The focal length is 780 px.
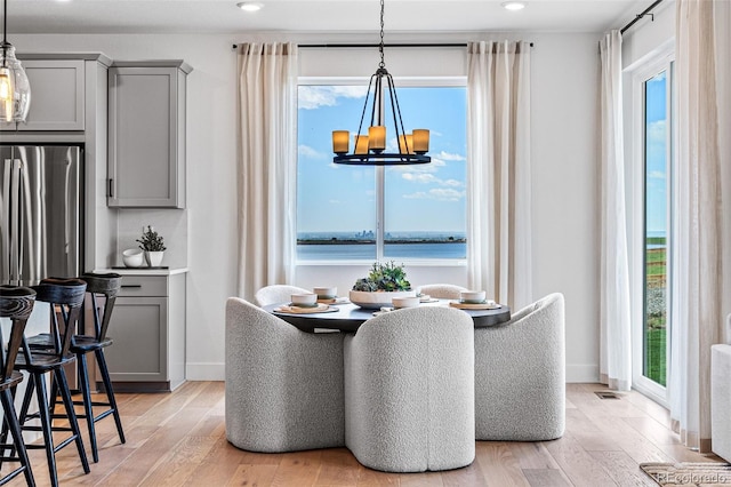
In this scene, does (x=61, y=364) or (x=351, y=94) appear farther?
(x=351, y=94)

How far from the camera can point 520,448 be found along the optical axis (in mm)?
4145

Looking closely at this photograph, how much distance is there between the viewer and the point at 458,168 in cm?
629

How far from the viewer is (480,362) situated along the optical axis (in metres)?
4.28

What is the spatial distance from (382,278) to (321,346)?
617 millimetres

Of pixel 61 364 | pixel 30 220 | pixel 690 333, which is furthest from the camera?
pixel 30 220

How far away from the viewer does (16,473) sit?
3.03m

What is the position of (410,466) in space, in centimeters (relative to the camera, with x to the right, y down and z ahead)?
(21, 106, 369)

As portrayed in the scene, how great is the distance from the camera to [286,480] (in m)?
3.60

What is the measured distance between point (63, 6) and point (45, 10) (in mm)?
196

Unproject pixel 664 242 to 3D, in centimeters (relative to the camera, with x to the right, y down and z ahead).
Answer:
(204, 0, 534)

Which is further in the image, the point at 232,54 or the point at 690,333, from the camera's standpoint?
the point at 232,54

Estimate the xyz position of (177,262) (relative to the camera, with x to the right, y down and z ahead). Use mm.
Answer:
(-1473, 148, 6117)

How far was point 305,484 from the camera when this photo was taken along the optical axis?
11.6 ft

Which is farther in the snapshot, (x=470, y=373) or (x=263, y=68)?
(x=263, y=68)

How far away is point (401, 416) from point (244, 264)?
263cm

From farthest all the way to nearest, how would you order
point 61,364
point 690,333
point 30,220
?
point 30,220 > point 690,333 > point 61,364

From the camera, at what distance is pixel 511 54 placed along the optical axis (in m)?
5.99

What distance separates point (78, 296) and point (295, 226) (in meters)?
2.66

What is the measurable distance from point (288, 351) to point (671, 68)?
124 inches

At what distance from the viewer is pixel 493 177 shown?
5.95 meters

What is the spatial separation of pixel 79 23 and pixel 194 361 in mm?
2706

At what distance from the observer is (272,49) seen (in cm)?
599
